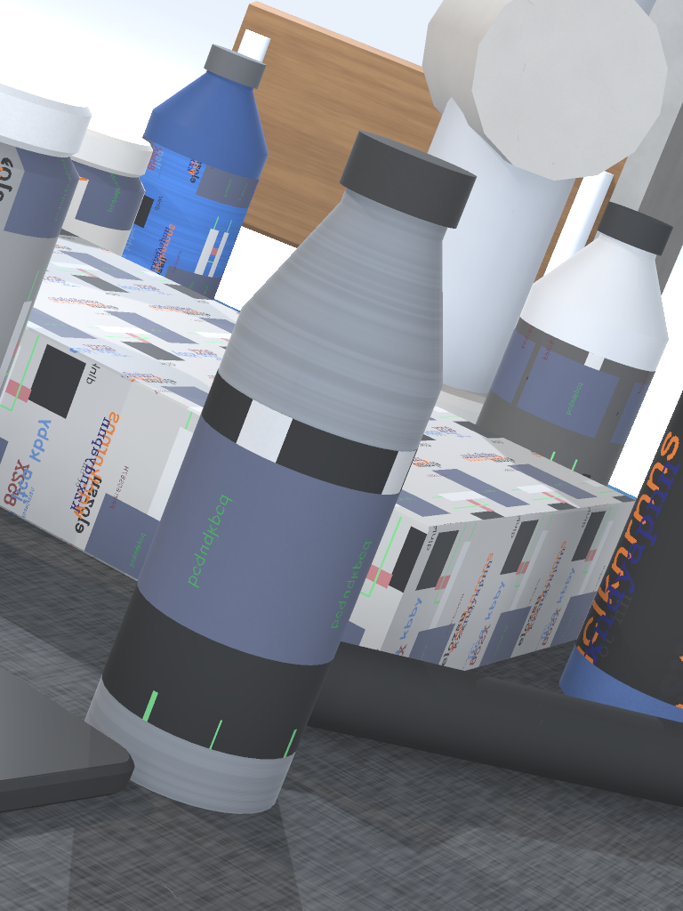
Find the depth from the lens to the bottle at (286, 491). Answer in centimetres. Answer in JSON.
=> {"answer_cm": 52.2}
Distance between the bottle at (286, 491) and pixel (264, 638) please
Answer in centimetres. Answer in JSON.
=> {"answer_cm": 3.6}
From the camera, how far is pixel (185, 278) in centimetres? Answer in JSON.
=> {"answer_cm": 116.1}
